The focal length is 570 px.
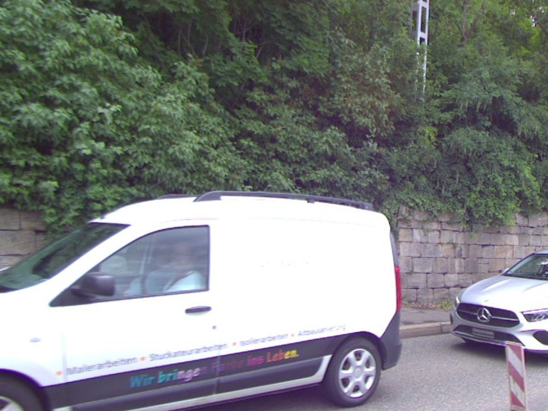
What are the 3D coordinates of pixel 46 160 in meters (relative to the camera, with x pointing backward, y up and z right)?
(-7.42, 0.51, -2.70)

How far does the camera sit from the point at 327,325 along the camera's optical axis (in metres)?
4.77

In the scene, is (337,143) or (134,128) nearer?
(134,128)

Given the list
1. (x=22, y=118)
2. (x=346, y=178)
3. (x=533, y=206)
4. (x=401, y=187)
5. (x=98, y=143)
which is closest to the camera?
(x=22, y=118)

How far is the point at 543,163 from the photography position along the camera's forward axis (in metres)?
12.7

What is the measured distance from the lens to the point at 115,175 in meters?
7.96

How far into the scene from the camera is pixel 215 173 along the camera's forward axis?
28.8 feet

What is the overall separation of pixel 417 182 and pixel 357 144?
171 centimetres

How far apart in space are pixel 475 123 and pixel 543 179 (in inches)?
92.5

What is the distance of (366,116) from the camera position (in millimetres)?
10316

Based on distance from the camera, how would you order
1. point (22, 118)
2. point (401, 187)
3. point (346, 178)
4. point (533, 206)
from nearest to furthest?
point (22, 118), point (346, 178), point (401, 187), point (533, 206)

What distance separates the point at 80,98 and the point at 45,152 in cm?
131

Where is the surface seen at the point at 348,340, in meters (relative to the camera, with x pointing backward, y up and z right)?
(-4.99, -1.16, 0.67)

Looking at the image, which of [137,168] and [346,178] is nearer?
[137,168]

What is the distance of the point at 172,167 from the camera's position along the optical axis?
8.19 metres

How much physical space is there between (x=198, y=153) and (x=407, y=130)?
431cm

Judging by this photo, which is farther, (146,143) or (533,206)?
(533,206)

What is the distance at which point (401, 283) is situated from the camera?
207 inches

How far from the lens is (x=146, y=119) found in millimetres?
7912

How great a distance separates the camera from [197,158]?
8.90 metres

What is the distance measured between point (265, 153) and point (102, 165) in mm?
2927

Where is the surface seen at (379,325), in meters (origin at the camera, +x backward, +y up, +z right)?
(-5.06, -1.05, 0.97)

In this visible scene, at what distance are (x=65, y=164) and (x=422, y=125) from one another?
21.8 ft
